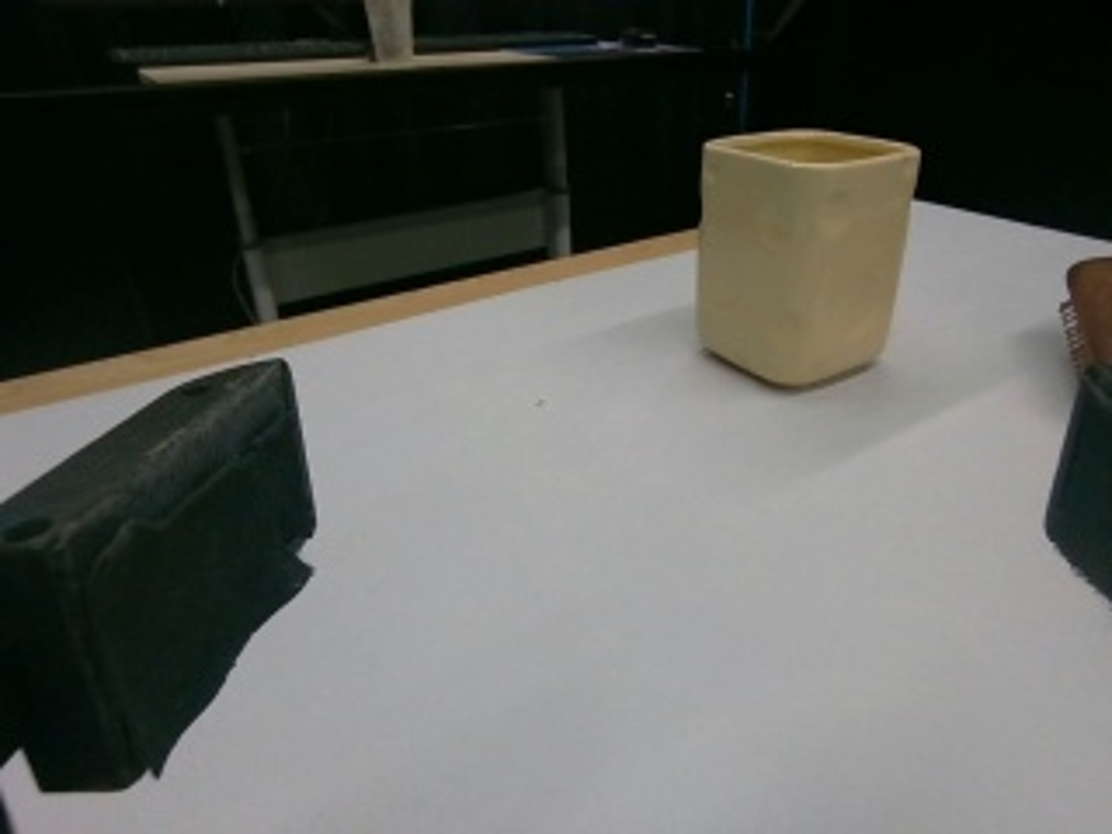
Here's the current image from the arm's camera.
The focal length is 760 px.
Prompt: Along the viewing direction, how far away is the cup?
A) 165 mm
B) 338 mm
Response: B

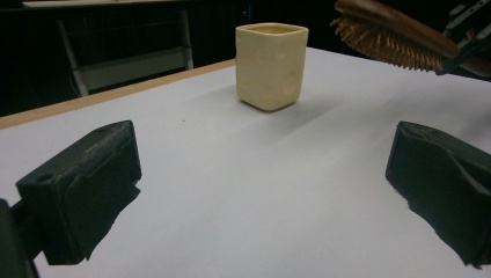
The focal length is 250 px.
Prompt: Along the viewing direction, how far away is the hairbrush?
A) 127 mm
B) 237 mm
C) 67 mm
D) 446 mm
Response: B

